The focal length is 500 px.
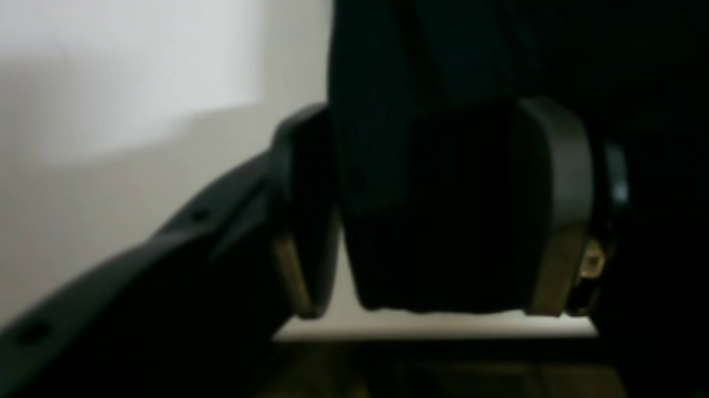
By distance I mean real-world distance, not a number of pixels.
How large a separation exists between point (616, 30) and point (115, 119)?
15.3 centimetres

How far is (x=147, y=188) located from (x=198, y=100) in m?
0.044

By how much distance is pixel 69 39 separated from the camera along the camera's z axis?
6.64 inches

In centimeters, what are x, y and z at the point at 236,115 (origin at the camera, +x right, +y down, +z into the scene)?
(-3.4, -2.5, 15.3)

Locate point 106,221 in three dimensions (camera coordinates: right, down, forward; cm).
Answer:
(-8.8, 0.7, 20.0)

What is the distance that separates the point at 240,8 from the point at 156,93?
43mm

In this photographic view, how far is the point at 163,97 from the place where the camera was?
0.531 feet

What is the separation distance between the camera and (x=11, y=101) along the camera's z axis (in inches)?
7.67

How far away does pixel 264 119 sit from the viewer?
0.150 meters

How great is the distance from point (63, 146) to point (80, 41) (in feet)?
0.141

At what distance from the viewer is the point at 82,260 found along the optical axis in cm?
21.6

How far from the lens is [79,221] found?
0.207 m

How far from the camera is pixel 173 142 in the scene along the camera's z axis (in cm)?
16.8

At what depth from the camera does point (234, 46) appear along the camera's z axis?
0.470ft

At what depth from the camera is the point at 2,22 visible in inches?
7.10

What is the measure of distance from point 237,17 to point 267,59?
1.3cm

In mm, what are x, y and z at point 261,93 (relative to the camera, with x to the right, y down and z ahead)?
(-26, -30, 146)
